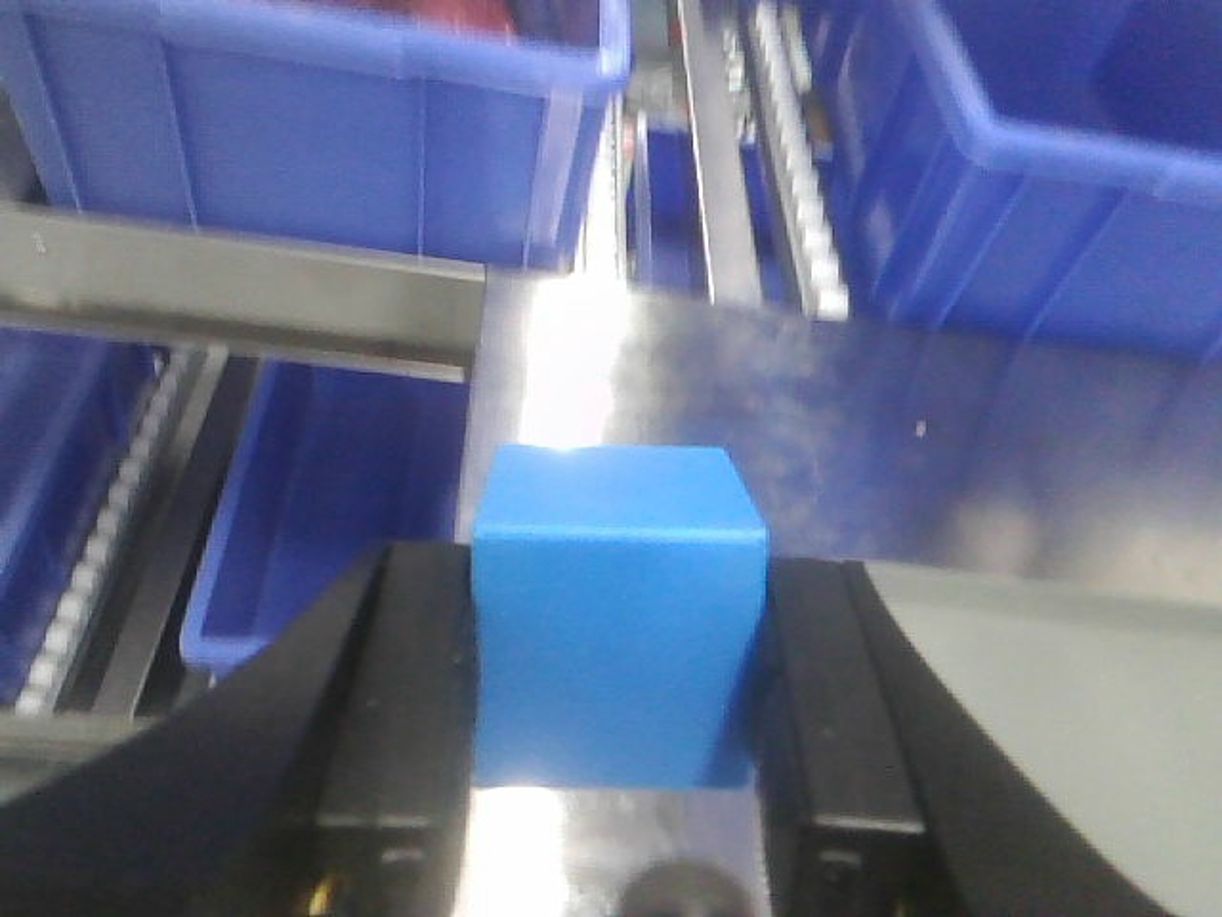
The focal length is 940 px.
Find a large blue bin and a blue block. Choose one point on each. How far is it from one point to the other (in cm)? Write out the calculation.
Large blue bin: at (48, 497), depth ≈ 94.5 cm
Blue block: at (621, 562), depth ≈ 10.5 cm
Offset across the image ≈ 54.4 cm
Depth offset = 94.5 − 10.5 = 84.0 cm
Total distance = √(offset across the image² + depth offset²) = √(54.4² + 84.0²) = 100.1 cm
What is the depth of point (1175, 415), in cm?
58.9
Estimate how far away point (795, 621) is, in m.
0.105
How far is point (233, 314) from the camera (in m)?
0.623
